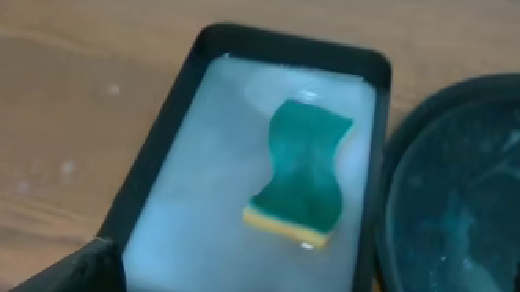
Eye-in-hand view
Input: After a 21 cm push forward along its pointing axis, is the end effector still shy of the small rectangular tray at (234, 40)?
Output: Yep
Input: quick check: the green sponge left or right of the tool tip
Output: left
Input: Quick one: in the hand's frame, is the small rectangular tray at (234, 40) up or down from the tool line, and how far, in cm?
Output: down 11.0
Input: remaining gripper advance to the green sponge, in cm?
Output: 23.2
